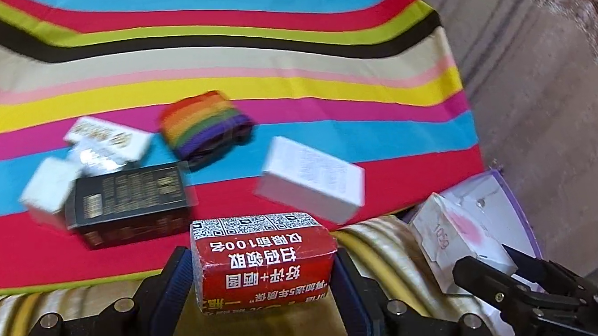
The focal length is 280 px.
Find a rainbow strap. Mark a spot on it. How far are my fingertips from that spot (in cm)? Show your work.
Where the fingertips would meet: pixel (258, 250), depth: about 13.1 cm
Rainbow strap: pixel (202, 123), depth: about 22.5 cm
Forward = object depth - fingertip depth = 22.5 - 13.1 = 9.4 cm
Right of the fingertips: about -4.7 cm
Down from the fingertips: about -8.1 cm
Straight-line distance = sqrt(forward^2 + right^2 + down^2) = sqrt(9.4^2 + (-4.7)^2 + (-8.1)^2) = 13.3 cm
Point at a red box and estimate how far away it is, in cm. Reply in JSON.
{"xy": [253, 262], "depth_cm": 9.7}
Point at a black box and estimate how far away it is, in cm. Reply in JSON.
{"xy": [135, 204], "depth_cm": 16.1}
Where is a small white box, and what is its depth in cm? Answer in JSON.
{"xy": [302, 177], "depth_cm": 21.0}
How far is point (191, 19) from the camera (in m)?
0.41
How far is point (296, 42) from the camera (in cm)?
44.0
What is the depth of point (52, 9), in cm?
30.1
